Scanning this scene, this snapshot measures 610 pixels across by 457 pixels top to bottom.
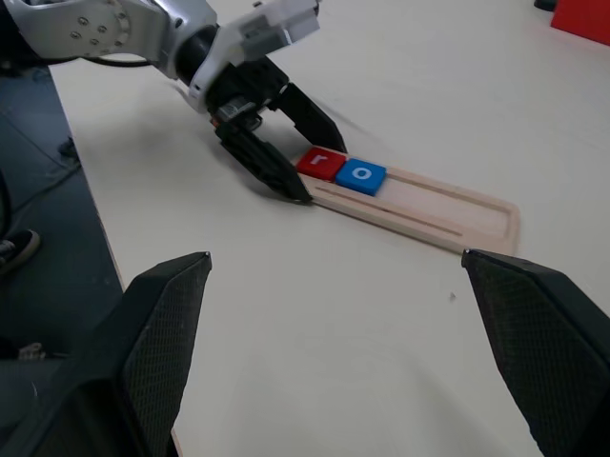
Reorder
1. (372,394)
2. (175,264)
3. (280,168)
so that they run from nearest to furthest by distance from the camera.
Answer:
(175,264)
(372,394)
(280,168)

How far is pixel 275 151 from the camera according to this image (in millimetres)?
259

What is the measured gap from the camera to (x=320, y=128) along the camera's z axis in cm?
30.9

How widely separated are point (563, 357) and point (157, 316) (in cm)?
7.2

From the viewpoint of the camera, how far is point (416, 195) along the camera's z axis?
0.275 metres

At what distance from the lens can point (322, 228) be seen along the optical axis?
0.834ft

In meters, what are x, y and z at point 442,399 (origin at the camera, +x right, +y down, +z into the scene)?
(0.068, 0.081, 0.175)

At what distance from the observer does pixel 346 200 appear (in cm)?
26.9

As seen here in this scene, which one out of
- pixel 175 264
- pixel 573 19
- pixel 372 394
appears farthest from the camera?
pixel 573 19

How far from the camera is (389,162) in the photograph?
305 mm

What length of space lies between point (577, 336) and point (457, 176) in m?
0.249

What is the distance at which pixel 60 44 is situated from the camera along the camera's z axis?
0.255 meters

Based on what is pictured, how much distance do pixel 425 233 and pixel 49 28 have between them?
0.285 m

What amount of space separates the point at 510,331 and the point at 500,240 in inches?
7.37

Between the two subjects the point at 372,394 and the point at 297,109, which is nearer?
the point at 372,394

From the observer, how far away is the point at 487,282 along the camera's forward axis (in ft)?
0.303

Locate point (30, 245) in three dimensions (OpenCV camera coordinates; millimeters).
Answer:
(-856, 57, 1184)

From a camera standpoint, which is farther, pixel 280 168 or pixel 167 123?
pixel 167 123

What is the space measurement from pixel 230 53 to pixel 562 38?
1.589 feet

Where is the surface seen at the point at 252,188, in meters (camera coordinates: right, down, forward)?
(-0.035, -0.030, 0.284)

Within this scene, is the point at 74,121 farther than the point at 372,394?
Yes

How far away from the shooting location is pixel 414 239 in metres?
0.248

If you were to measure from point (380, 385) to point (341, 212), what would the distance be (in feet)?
0.397
